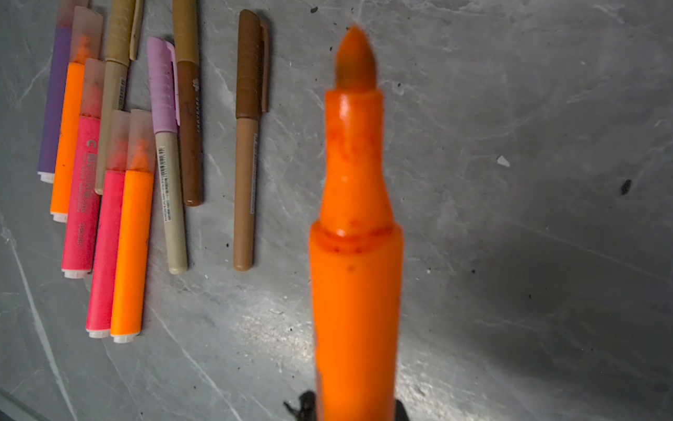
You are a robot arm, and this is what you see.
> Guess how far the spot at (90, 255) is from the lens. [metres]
0.24
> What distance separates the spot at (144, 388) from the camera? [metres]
0.22
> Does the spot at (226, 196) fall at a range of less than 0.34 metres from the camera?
Yes.
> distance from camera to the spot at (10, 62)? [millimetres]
281
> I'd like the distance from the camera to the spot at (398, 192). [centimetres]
18
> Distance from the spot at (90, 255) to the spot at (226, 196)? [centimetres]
10
